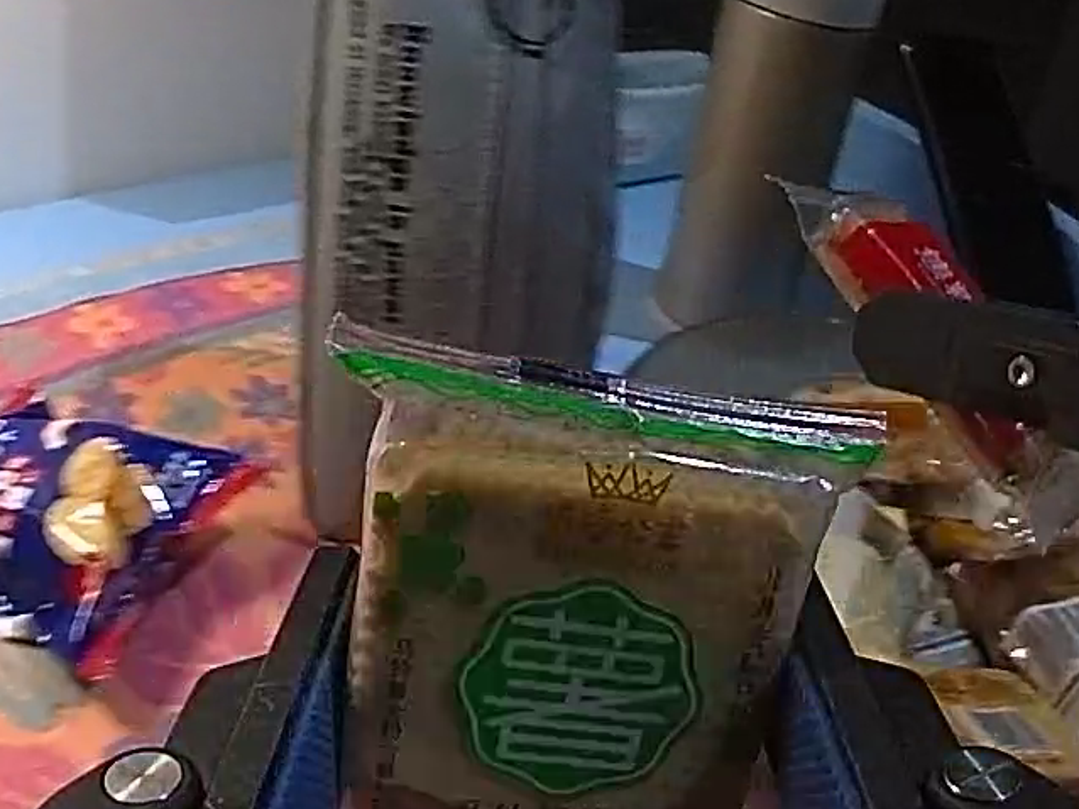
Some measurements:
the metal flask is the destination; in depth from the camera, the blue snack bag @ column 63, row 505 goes farther
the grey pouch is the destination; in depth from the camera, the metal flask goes closer
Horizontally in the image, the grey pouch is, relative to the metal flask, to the left.
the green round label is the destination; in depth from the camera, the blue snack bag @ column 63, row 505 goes closer
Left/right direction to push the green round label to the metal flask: right.
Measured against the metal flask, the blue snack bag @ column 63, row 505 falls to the left in the image.
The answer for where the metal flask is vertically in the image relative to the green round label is up.
